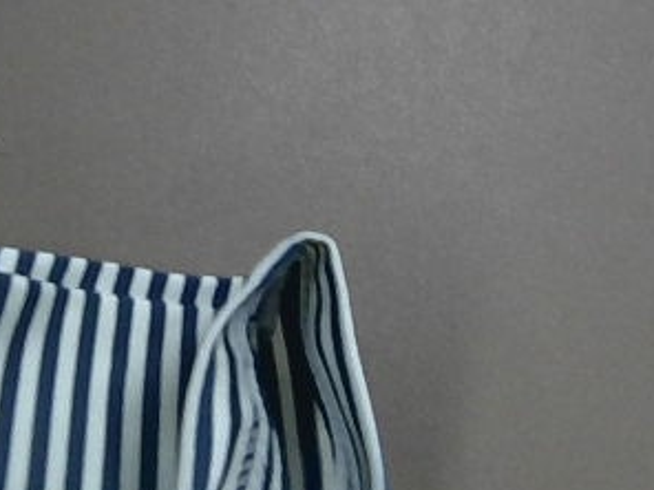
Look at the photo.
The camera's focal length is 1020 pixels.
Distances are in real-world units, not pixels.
Pixel [113, 131] lies at a distance from pixel [279, 144] of about 3.2 centimetres.
The estimated depth of pixel [423, 129] from the camera is 21.0 centimetres.
Going straight from pixel [321, 380] to pixel [224, 23] covers 7.3 centimetres.
